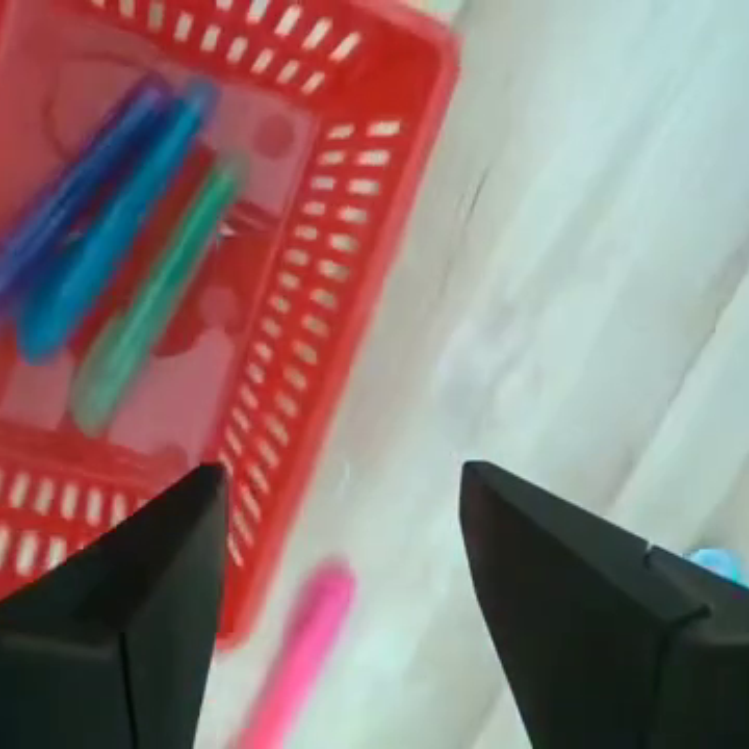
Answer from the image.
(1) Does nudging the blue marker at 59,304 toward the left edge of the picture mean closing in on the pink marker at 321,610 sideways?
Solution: no
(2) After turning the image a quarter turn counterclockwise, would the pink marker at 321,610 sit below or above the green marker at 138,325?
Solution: above
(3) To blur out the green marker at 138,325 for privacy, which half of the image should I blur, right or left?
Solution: left
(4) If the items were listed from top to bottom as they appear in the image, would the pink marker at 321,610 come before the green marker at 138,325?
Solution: no
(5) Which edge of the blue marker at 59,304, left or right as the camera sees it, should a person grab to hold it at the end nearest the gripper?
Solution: right
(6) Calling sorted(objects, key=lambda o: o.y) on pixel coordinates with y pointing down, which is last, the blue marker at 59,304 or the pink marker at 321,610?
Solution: the pink marker
